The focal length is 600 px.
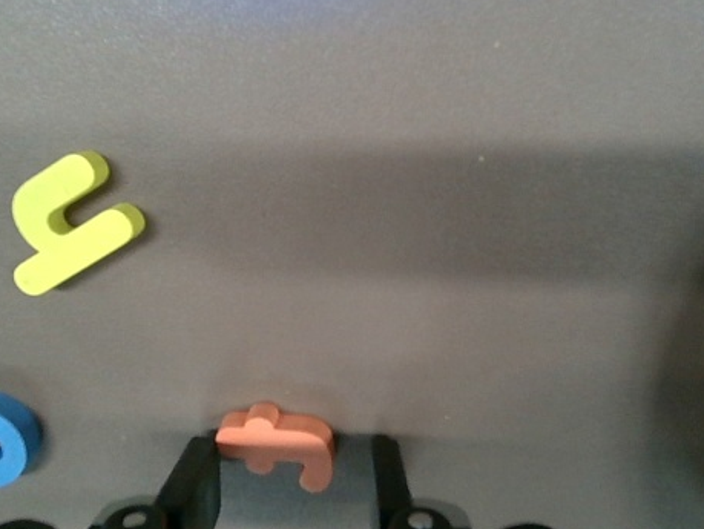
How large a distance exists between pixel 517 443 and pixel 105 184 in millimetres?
122

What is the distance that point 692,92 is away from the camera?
12.8 cm

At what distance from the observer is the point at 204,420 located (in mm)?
157

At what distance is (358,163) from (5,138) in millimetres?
83

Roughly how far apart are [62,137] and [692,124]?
0.142m

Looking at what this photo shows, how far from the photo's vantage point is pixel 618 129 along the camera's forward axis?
13.1 centimetres

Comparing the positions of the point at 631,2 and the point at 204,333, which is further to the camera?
the point at 204,333

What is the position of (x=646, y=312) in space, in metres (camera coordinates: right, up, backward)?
(0.070, -0.011, -0.143)

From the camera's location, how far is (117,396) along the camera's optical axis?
15.6 centimetres

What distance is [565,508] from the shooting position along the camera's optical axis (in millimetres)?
161

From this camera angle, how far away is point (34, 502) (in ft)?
0.551

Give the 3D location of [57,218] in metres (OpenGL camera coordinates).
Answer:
(-0.069, 0.011, -0.138)

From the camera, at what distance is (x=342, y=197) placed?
0.451 ft

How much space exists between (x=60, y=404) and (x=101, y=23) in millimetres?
98

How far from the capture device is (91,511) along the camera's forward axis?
0.168 meters

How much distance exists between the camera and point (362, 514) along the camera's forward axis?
16.4cm

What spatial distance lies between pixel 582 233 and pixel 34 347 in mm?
140

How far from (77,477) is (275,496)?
56 mm

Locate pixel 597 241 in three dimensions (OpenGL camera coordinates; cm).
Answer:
(5.7, 0.5, -13.8)

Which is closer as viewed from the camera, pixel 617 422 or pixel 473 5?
pixel 473 5

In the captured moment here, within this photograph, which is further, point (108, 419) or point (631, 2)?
point (108, 419)
